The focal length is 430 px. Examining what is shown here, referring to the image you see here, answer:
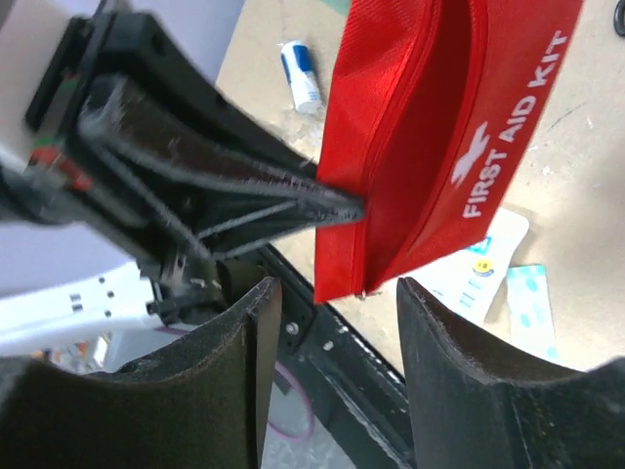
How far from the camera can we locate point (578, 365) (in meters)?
0.306

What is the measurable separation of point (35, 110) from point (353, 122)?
103 mm

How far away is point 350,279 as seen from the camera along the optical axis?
23.3 centimetres

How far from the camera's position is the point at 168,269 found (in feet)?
0.654

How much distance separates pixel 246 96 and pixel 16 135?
0.488 m

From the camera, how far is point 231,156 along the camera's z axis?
171mm

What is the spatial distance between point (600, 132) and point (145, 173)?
31.4 centimetres

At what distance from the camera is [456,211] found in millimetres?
220

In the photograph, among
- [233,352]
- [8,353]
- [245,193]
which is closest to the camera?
[233,352]

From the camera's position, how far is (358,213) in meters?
0.201

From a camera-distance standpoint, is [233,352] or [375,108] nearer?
[233,352]

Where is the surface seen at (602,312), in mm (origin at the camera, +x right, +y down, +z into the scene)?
(214, 57, 296)

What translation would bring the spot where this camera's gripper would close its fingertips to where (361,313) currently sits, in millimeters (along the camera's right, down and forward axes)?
(43, 66, 298)

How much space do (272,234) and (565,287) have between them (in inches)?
9.52

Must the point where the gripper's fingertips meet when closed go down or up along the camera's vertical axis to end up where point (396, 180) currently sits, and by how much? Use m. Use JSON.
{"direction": "up", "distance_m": 0.042}

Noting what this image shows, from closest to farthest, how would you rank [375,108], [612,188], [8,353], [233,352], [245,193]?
1. [233,352]
2. [375,108]
3. [245,193]
4. [612,188]
5. [8,353]

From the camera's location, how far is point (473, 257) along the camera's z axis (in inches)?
13.71

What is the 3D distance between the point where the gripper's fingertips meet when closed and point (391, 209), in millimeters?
68

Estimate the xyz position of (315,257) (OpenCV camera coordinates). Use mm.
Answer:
(2, 12, 231)

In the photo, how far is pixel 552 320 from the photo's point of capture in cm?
31.9

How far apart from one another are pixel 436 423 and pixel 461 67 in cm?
12.9

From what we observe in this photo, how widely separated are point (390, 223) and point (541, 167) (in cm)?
19.5

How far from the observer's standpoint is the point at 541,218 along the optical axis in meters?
0.328

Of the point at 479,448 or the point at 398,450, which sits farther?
the point at 398,450

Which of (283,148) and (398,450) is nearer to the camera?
(283,148)

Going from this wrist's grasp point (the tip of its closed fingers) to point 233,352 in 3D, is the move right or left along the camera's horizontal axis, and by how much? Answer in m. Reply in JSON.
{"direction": "left", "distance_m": 0.025}

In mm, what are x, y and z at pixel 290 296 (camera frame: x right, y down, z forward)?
(-26, 74, 510)
